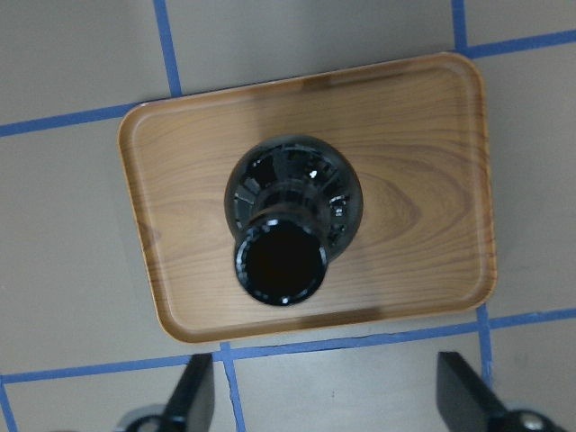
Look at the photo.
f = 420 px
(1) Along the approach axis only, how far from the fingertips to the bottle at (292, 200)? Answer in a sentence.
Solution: The bottle at (292, 200) lies ahead of the gripper tips, along the gripper axis, by 0.009 meters.
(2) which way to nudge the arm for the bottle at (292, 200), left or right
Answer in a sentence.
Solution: Relative to the gripper, the bottle at (292, 200) is on the left.
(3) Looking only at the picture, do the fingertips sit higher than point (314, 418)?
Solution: Yes.
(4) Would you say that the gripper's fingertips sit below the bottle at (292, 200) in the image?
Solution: Yes.
